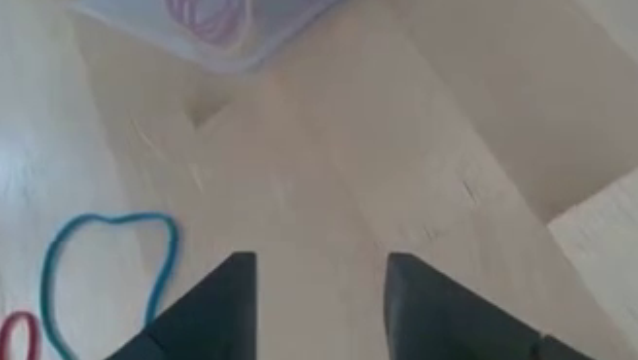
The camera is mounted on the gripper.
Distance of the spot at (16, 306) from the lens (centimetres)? approximately 30.2 cm
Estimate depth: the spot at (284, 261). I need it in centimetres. approximately 23.1 cm
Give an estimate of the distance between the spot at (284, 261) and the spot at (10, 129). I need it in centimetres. approximately 21.0 cm
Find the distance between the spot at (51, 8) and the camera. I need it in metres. approximately 0.360 m
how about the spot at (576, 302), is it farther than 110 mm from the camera yep
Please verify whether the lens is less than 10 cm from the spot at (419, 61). nope
